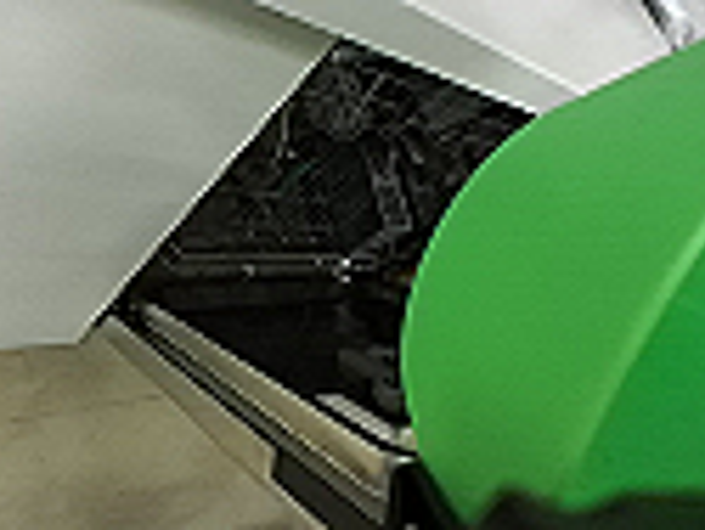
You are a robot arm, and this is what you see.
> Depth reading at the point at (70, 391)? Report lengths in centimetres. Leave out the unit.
87
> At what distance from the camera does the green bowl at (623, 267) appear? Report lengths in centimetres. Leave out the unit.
7
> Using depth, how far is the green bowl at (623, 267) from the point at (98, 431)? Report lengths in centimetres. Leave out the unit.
98
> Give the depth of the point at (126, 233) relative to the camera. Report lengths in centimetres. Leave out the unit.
53
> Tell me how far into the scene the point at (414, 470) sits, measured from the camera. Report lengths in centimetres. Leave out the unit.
11
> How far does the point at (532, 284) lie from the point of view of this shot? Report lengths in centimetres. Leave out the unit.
8
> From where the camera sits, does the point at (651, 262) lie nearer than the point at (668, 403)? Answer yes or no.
Yes.
